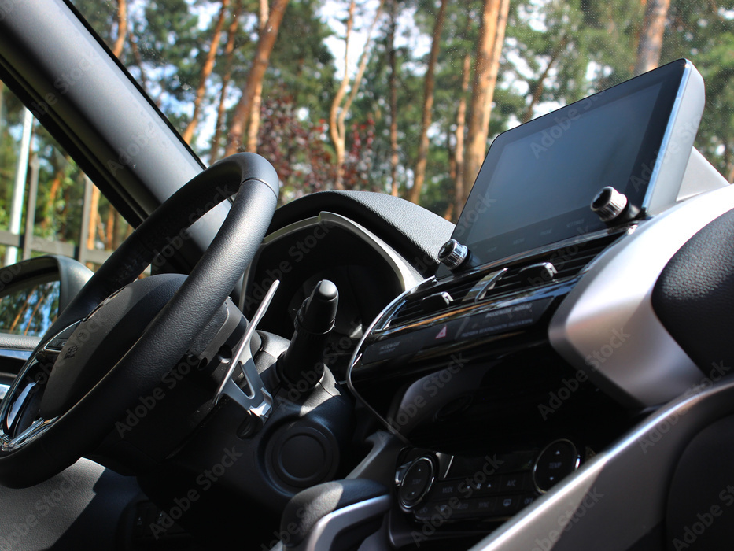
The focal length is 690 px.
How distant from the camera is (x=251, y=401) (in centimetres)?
113

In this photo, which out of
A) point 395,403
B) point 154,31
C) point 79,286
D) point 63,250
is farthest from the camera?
point 63,250

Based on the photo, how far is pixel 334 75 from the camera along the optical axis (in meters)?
5.60

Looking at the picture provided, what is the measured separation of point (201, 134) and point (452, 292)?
1.67m

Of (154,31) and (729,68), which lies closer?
(729,68)

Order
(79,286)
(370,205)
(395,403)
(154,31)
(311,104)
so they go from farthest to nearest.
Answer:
1. (311,104)
2. (154,31)
3. (79,286)
4. (370,205)
5. (395,403)

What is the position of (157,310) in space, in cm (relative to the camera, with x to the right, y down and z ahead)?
(-34, 6, 112)

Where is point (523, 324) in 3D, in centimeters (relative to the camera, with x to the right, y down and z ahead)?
(19, 6, 86)

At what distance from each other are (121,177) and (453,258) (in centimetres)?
98

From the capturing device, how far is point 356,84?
5.82 meters

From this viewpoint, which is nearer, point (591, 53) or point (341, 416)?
point (341, 416)

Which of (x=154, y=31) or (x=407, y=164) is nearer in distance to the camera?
(x=154, y=31)

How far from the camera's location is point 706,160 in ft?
3.69

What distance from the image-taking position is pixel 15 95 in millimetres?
1904

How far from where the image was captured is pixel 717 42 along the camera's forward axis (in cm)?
132

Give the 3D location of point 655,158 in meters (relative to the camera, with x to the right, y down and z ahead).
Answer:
(0.43, -0.17, 1.02)

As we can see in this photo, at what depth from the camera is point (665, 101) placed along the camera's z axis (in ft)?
3.50

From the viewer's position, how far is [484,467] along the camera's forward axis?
1.00 m

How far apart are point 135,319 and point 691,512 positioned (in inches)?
33.0

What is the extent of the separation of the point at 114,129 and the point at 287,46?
3.58 metres

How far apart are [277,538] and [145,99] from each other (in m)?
1.20

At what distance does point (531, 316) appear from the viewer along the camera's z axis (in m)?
0.85

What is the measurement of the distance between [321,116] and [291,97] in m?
0.82
